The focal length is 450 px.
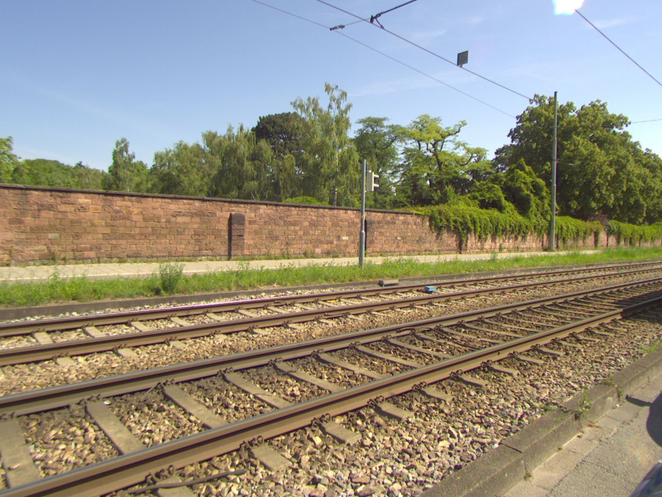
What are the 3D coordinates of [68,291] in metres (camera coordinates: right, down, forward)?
(-4.41, 0.70, 7.43)

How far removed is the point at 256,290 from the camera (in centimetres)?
953

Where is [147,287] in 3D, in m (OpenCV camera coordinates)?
(-3.45, 0.70, 8.34)

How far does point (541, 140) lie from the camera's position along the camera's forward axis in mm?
49261

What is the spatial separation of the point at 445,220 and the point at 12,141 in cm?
6677

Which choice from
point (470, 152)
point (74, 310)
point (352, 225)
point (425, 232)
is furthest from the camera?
point (470, 152)

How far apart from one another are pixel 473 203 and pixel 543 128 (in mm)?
26031

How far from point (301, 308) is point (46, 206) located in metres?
8.11

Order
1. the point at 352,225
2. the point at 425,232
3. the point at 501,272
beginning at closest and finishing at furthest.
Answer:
1. the point at 501,272
2. the point at 352,225
3. the point at 425,232

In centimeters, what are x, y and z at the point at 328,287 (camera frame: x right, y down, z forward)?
(-8, 90, 1090)

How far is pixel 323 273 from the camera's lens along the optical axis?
11.5 metres

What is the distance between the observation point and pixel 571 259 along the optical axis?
2167cm

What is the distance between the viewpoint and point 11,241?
37.3 feet

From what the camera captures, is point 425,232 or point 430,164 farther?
point 430,164

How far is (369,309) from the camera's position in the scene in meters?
8.48

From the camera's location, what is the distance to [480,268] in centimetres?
1618

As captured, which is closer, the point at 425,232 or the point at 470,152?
the point at 425,232

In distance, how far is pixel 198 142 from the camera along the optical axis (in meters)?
64.8

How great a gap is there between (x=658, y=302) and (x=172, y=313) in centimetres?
1037

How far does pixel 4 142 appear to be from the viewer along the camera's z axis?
61.7 m

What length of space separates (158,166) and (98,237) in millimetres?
53801

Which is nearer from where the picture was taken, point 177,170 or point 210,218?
point 210,218

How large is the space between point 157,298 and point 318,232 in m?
10.9
